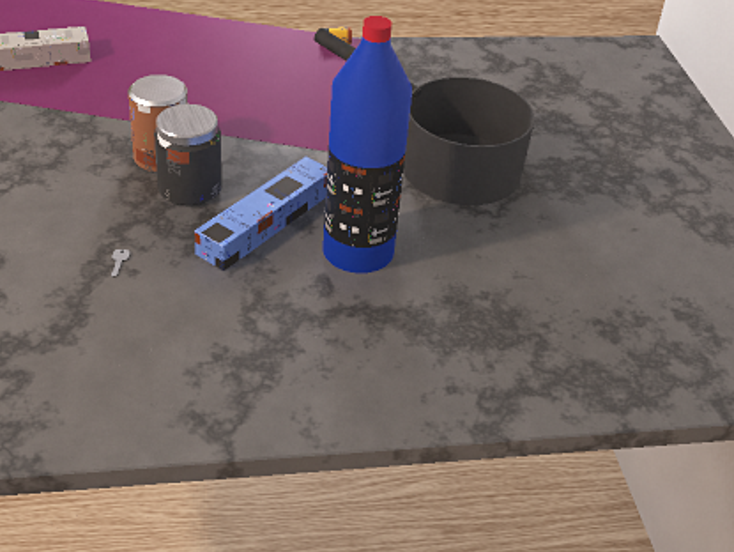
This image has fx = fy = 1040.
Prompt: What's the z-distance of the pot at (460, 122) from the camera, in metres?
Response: 1.5 metres

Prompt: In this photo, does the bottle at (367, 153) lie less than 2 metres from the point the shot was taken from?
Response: yes

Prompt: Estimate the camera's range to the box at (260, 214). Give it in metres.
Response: 1.3 metres

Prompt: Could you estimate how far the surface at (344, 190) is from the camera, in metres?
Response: 1.2 metres

